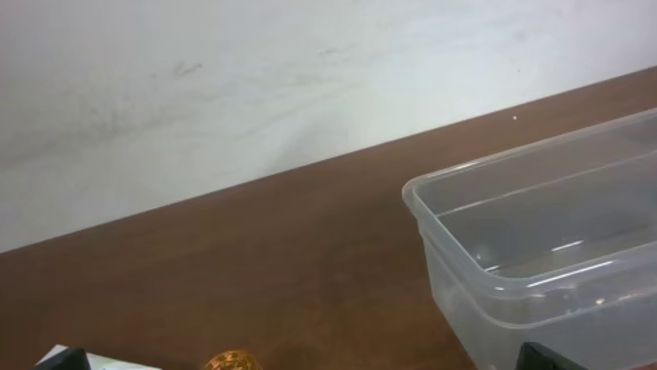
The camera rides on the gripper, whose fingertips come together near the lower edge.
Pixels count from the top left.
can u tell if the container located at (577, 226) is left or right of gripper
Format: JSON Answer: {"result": "right"}
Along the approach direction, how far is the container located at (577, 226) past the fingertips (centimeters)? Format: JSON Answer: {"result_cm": 23.8}
